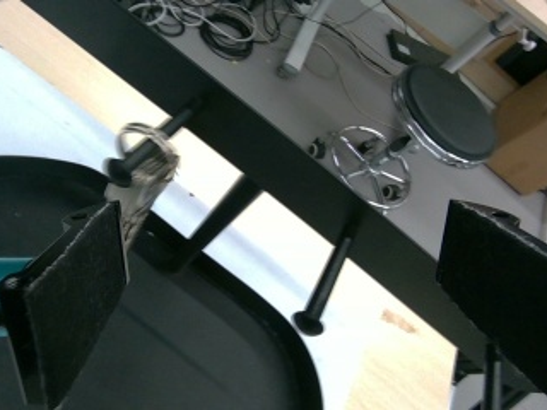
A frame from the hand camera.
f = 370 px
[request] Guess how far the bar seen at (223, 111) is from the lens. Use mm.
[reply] 116 mm
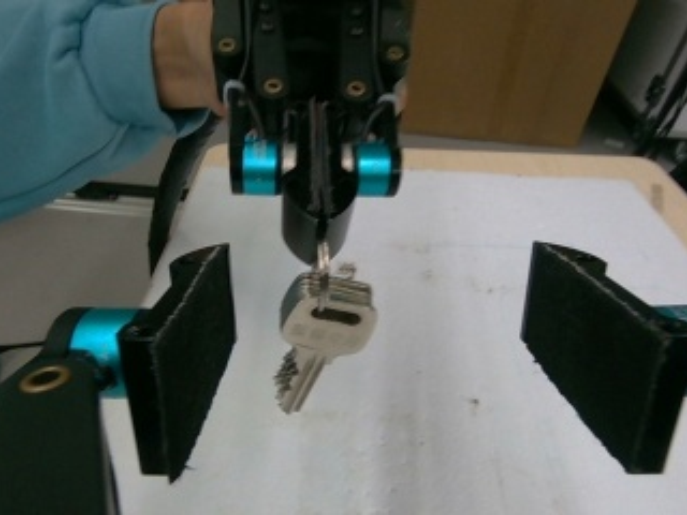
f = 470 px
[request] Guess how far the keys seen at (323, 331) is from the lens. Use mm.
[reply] 120 mm
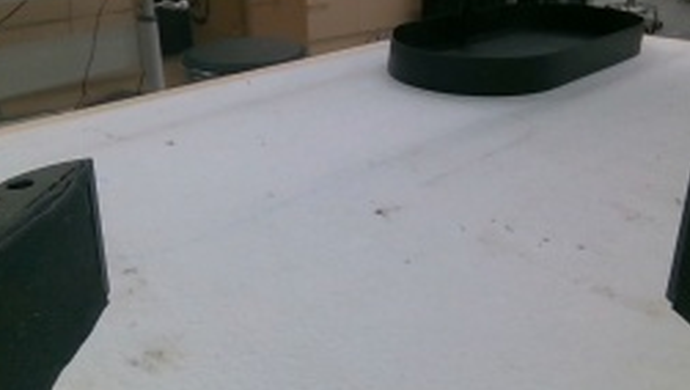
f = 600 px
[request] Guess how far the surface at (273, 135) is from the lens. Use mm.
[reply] 376 mm
